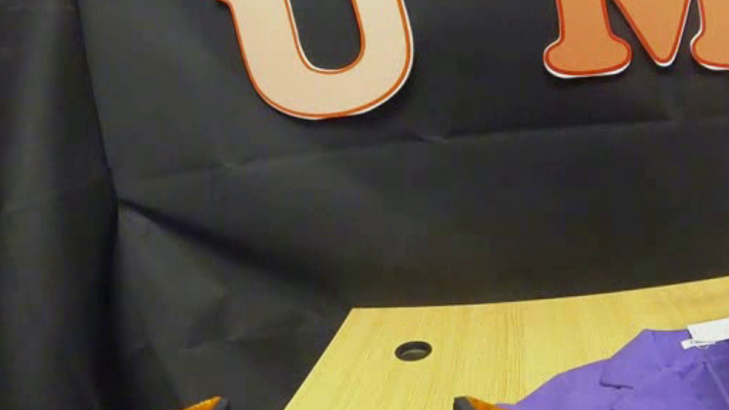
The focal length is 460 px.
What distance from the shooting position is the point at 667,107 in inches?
21.41

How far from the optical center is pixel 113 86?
0.821 meters

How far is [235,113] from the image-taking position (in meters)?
0.793

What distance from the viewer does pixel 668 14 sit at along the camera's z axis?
479mm

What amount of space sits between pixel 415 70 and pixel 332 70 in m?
0.134

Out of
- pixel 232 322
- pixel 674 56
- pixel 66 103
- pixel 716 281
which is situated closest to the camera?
pixel 674 56

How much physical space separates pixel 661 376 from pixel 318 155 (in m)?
0.659

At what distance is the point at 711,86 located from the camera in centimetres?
49.0

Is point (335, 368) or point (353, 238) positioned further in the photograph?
point (353, 238)

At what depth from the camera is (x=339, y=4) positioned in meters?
0.651

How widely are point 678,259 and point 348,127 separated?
0.634 m

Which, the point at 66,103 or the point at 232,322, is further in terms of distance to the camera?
the point at 232,322

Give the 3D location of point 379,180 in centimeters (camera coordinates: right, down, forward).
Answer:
(2.5, -4.7, 75.2)

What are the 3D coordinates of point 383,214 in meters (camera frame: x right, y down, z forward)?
(0.033, 0.018, 0.774)

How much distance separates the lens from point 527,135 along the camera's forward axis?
0.641 meters

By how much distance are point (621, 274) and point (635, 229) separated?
10.2 centimetres

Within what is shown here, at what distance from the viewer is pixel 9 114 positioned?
2.058ft

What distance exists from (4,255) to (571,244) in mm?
965

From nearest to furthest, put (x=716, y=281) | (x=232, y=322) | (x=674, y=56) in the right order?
(x=674, y=56) → (x=716, y=281) → (x=232, y=322)

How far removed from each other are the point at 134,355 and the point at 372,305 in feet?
1.783

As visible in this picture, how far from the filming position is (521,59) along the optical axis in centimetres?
59.5

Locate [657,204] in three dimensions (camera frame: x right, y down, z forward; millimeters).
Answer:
(469, -3, 622)

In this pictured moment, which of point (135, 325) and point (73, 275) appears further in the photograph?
point (135, 325)
